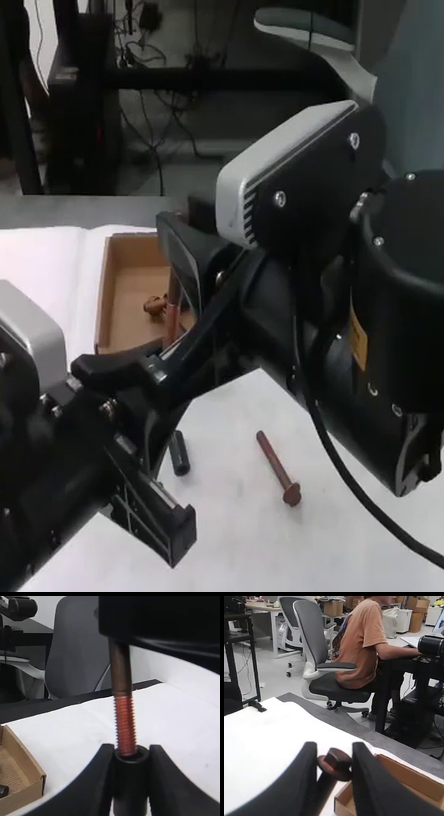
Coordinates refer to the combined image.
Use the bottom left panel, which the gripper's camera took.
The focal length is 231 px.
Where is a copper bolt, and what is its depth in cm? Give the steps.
Pixel: (124, 713)
Edges: (118, 644), (127, 755)
Size in the image = sqrt((127 - 118)**2 + (755 - 644)**2) = 111 px
True size ~ 4.8 cm
Distance from the camera = focal length * true size / size in the image = 231 * 4.8 / 111 = 10.0 cm
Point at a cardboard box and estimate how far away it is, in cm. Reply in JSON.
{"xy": [22, 761], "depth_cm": 37.3}
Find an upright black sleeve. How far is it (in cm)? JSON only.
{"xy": [130, 789], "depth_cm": 10.1}
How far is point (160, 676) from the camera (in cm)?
89.9
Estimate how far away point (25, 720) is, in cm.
50.8
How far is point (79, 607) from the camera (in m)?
1.026
